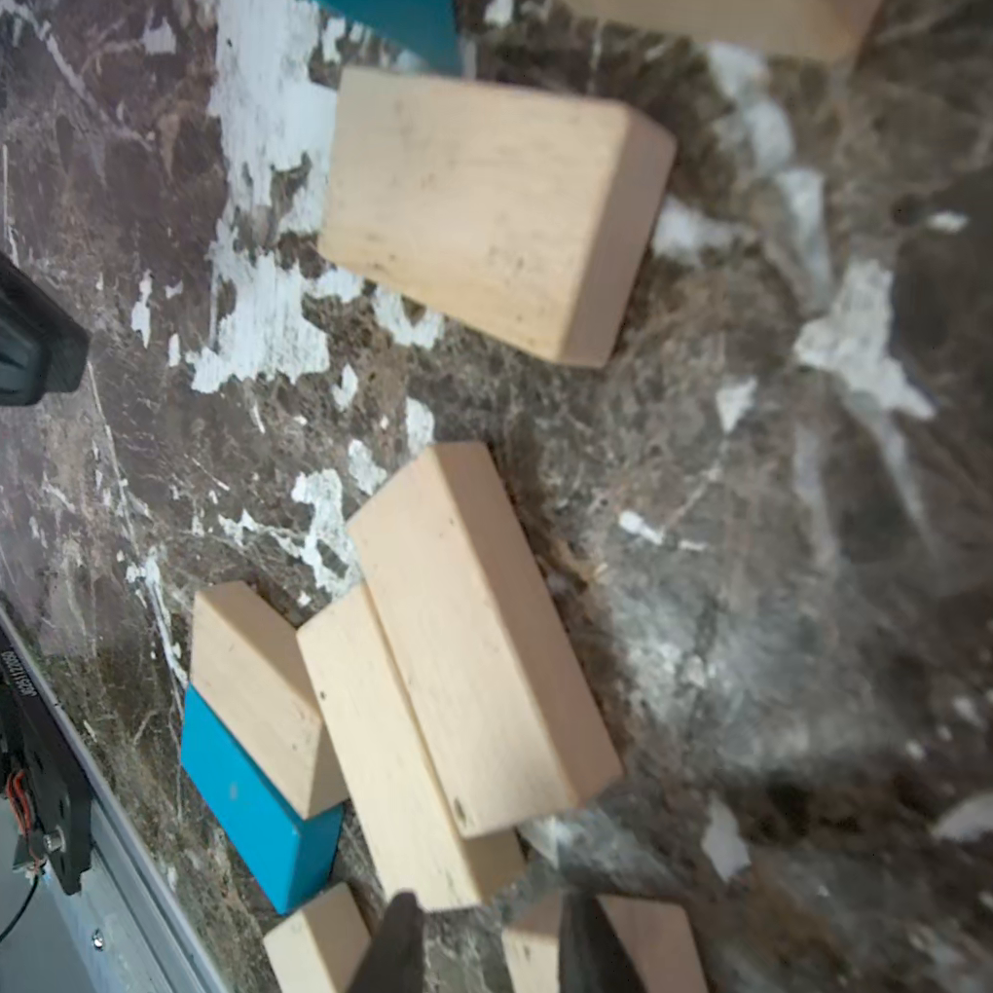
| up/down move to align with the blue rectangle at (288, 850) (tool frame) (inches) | down by 1.7 |
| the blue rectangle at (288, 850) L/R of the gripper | left |
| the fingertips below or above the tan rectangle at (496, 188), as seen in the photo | below |
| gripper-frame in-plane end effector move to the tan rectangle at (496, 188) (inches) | right by 0.0 and up by 3.5 |
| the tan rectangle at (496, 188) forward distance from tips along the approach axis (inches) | 1.7 |
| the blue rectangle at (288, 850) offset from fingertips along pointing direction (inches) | 2.0 |
